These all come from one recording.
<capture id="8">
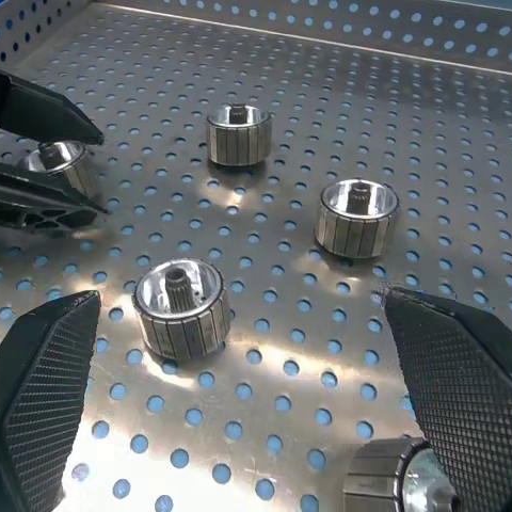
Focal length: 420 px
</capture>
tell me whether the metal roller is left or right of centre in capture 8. left
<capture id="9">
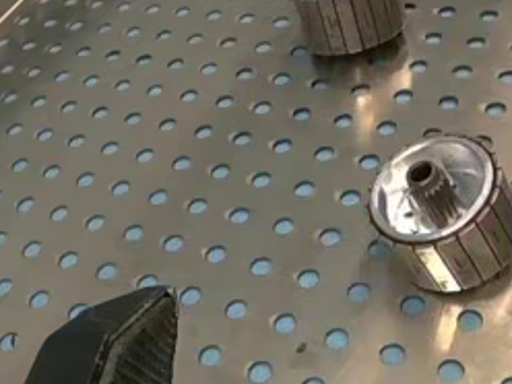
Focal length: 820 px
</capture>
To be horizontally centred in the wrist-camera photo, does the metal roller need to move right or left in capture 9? left
